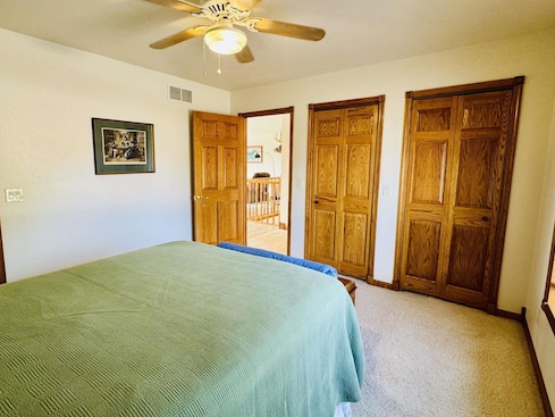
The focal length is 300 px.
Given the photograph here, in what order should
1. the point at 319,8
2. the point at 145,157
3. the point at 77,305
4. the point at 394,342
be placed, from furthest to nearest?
the point at 145,157 > the point at 394,342 > the point at 319,8 > the point at 77,305

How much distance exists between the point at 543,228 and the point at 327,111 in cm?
226

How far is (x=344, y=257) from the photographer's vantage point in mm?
3728

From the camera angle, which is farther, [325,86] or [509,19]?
[325,86]

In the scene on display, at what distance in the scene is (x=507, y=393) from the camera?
76.5 inches

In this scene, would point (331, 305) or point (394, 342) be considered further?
point (394, 342)

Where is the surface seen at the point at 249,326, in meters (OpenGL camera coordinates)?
(-0.12, -0.46, -1.18)

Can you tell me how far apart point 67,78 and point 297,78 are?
8.20 feet

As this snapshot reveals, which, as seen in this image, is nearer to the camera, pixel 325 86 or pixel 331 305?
pixel 331 305

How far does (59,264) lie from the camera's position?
8.89 feet

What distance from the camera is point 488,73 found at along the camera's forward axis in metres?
2.73

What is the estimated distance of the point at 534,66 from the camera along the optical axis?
2567 mm

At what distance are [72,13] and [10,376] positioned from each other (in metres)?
2.31

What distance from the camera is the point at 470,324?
2.74 metres

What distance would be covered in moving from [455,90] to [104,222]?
3.68 metres

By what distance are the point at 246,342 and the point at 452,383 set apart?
64.6 inches

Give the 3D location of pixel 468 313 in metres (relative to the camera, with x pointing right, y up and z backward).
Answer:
(1.74, -0.96, -2.94)

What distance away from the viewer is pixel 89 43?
253 cm

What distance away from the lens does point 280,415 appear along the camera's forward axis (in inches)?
44.5

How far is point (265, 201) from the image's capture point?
736cm

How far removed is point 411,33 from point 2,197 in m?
3.61

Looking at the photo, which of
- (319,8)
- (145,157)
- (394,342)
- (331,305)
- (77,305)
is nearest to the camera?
(77,305)

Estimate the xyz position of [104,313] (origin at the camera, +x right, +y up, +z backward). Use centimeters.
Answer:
(-74, -45, -124)
